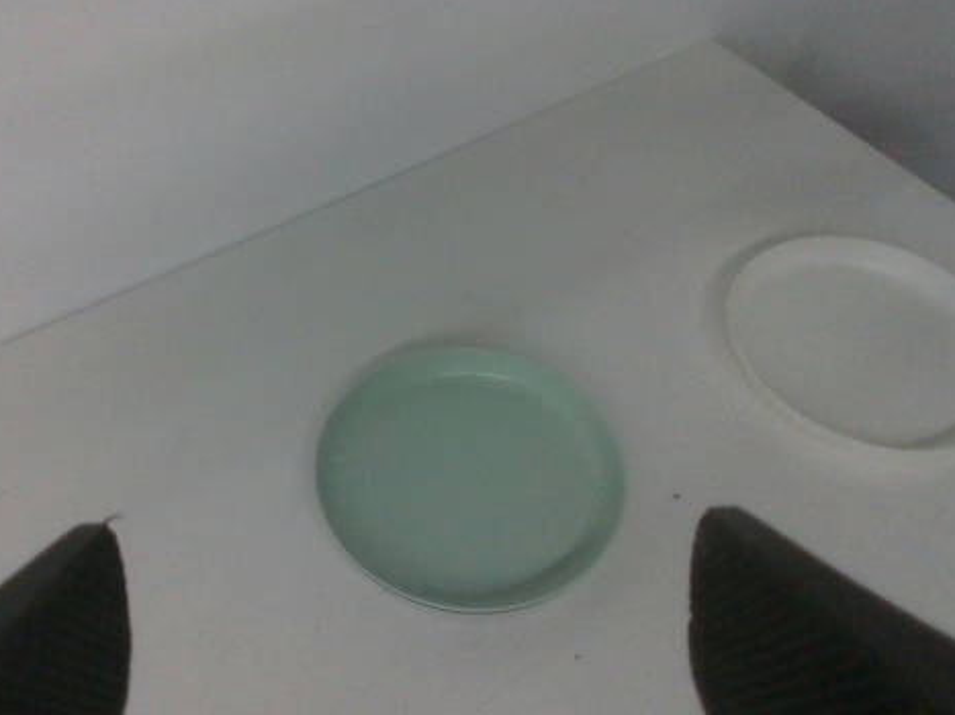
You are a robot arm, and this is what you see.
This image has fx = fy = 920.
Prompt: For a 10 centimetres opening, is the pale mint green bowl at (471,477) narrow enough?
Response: nope

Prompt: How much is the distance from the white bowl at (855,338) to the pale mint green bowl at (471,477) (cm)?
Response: roughly 28.4 centimetres

